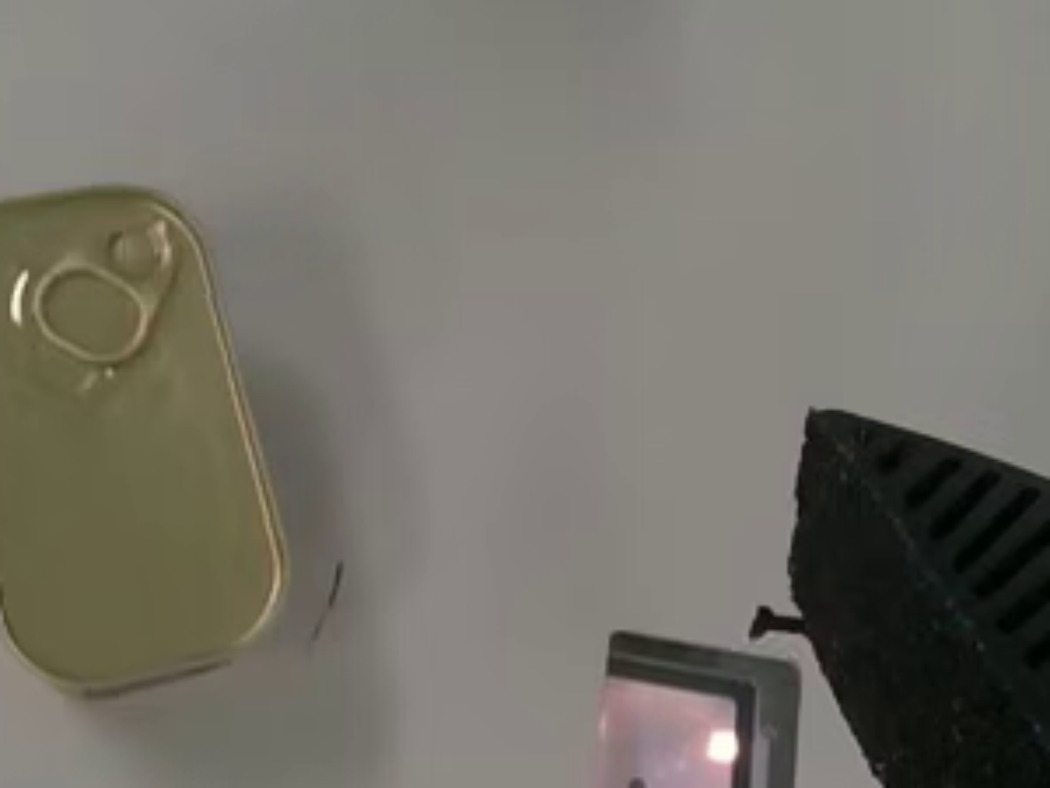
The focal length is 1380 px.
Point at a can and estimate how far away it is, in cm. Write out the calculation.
Position in the image: (120, 495)
Edge pixels: (47, 198), (166, 677)
Size in pixels = √((166 - 47)² + (677 - 198)²) = 494 px
Real size ≈ 10.3 cm
Distance from the camera = focal length × real size / size in pixels = 1380 × 10.3 / 494 = 28.8 cm
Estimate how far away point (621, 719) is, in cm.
34.0
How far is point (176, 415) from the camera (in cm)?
28.4
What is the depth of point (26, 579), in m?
0.27
